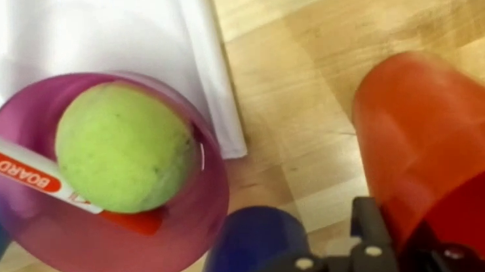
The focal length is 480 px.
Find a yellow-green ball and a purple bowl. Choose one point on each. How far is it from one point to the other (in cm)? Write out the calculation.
Yellow-green ball: at (126, 147), depth ~ 20.6 cm
Purple bowl: at (88, 247), depth ~ 26.9 cm
Difference in the image plane ~ 6.8 cm
Depth difference = 26.9 - 20.6 = 6.3 cm
Total distance = sqrt(difference in the image plane**2 + depth difference**2) = sqrt(6.8**2 + 6.3**2) = 9.3 cm
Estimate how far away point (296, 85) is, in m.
0.265
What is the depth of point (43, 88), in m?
0.223
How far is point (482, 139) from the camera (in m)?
0.140
